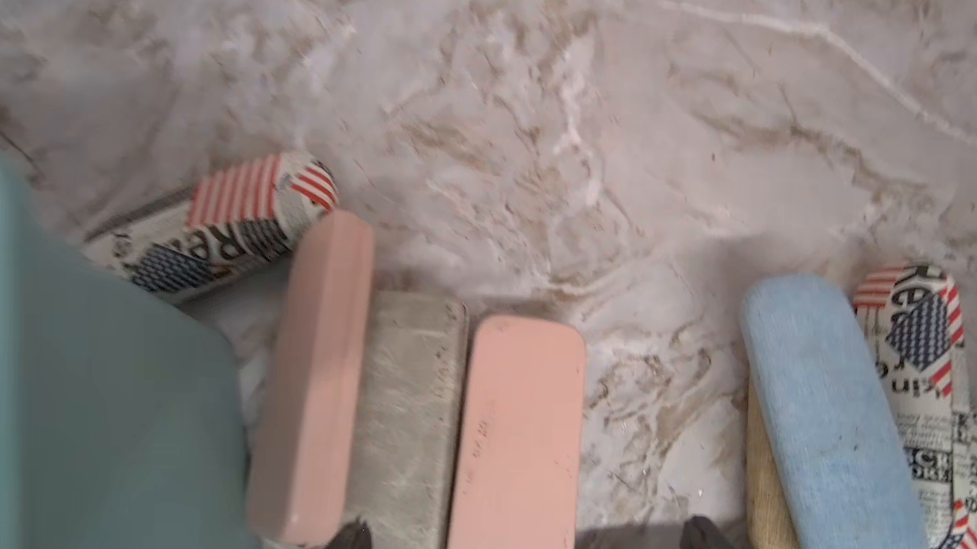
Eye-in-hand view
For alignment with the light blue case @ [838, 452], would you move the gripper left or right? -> Right
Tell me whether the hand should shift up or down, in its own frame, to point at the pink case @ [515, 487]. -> Down
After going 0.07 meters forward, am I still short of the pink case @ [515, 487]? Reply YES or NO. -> YES
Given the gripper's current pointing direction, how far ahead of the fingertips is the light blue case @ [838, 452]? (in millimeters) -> Roughly 111 millimeters
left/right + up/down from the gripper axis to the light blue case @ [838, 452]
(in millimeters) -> 160 millimeters right, then 91 millimeters down
